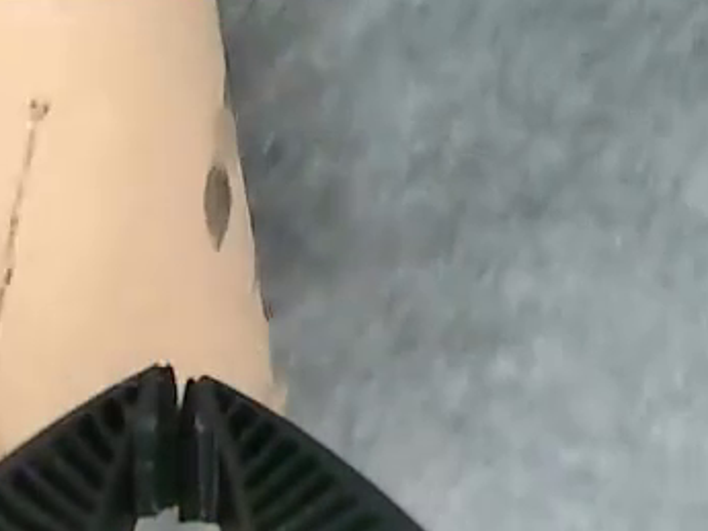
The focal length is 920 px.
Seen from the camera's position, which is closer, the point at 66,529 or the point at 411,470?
the point at 66,529

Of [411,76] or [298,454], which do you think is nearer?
[298,454]

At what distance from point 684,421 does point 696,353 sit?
2.1cm

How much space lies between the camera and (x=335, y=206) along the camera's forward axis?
0.23 m

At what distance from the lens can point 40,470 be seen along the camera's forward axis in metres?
0.10

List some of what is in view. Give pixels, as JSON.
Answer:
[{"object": "paper cup", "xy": [91, 191]}]

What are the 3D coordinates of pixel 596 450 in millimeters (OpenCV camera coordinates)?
(67, 52, 270)

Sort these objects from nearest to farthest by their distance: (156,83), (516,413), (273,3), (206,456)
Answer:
(206,456), (156,83), (273,3), (516,413)

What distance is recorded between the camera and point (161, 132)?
16.2 centimetres

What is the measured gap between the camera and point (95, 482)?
0.11m

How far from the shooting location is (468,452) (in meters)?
0.26

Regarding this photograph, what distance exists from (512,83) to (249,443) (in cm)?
13.9

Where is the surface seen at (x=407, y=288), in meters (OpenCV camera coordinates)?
(0.014, 0.006, 0.242)

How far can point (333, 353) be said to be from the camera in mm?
246

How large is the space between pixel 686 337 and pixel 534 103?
80mm

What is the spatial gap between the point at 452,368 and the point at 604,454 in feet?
0.17

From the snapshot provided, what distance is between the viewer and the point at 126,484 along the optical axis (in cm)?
11.1

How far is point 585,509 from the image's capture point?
0.28 metres
